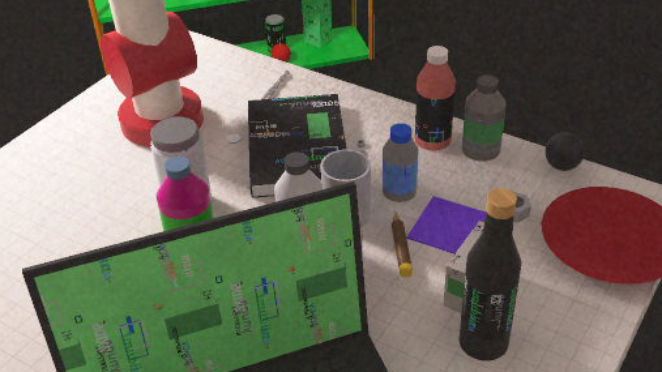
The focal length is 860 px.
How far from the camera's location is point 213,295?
934 mm

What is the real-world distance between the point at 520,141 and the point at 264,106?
40.8 centimetres

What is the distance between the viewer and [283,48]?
2928 mm

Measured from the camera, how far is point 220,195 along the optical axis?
1.261 meters

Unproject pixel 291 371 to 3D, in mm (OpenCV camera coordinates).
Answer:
(-45, 215, 1001)

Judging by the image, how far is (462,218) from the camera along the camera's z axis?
1200mm

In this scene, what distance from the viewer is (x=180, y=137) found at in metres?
1.143

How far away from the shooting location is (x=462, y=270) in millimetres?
1029

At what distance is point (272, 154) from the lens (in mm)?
1290

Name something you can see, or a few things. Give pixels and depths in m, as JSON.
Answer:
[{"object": "tile", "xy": [445, 225], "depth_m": 1.192}, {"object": "bottle", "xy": [483, 120], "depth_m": 1.252}, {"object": "book", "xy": [290, 133], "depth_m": 1.328}]

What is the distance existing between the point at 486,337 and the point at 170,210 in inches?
16.32

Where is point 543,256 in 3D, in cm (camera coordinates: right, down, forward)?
(28.4, 9.4, 114.4)

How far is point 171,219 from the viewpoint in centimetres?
108.9
